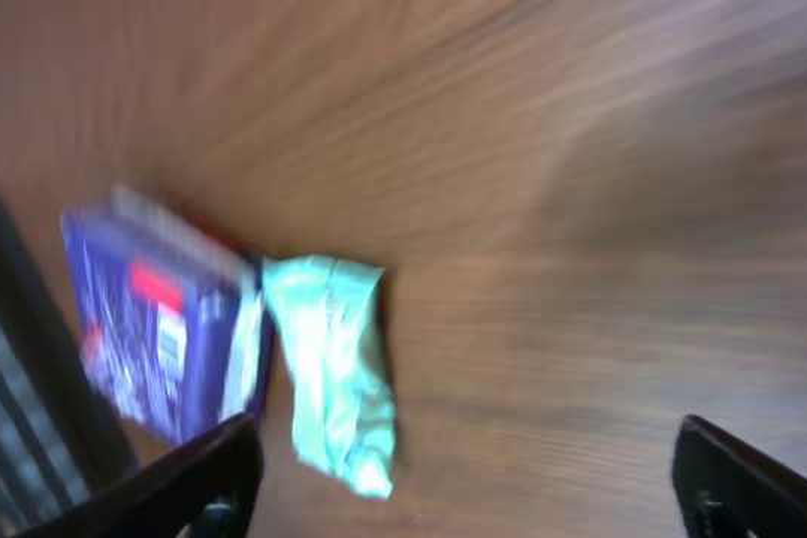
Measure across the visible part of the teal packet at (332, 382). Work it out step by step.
Actual span ≈ 11.8 cm
Opposite edges: (320, 256), (342, 479)
Apparent span = √((342 - 320)² + (479 - 256)²) = 224 px
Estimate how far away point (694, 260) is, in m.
0.17
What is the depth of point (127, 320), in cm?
25.2
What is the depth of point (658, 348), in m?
0.18
